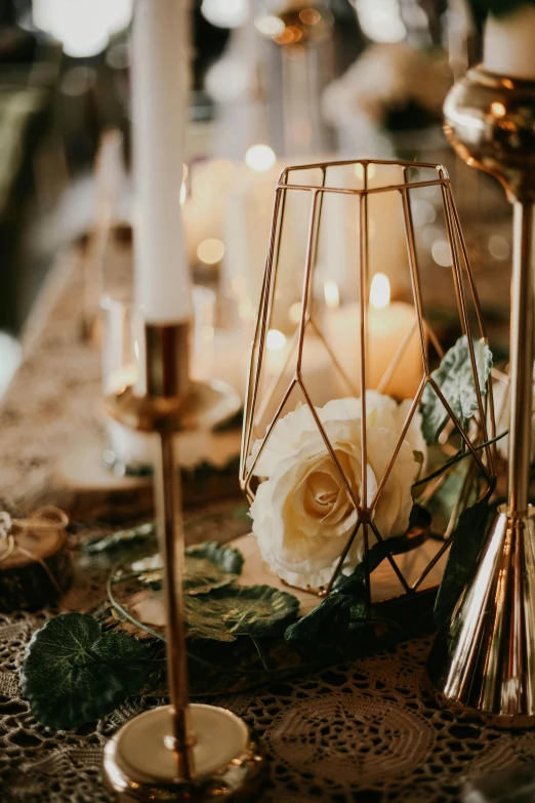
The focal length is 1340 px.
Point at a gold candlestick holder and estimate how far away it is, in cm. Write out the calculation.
Position in the image: (181, 725)
Edges: (169, 327), (181, 799)
Size in the image = √((181 − 169)² + (799 − 327)²) = 472 px
Physical size ≈ 18.7 cm
Distance = focal length × physical size ÷ size in the image = 1340 × 18.7 ÷ 472 = 53.1 cm
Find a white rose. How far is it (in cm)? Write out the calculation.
Position in the image: (320, 490)
Edges: (273, 570), (387, 398)
Size in the image = √((387 − 273)² + (570 − 398)²) = 206 px
Physical size ≈ 9.4 cm
Distance = focal length × physical size ÷ size in the image = 1340 × 9.4 ÷ 206 = 61.1 cm
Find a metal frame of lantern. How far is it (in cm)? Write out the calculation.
Position in the image: (421, 325)
Edges: (357, 162), (369, 599)
Size in the image = √((369 − 357)² + (599 − 162)²) = 437 px
Physical size ≈ 20.6 cm
Distance = focal length × physical size ÷ size in the image = 1340 × 20.6 ÷ 437 = 63.2 cm
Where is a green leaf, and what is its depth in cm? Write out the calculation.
Position in the image: (350, 597)
Edges: (301, 644), (425, 510)
Size in the image = √((425 − 301)² + (644 − 510)²) = 183 px
Physical size ≈ 8.3 cm
Distance = focal length × physical size ÷ size in the image = 1340 × 8.3 ÷ 183 = 60.8 cm
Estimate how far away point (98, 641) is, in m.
0.613
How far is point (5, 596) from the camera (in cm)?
70.0
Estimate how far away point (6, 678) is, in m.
0.639
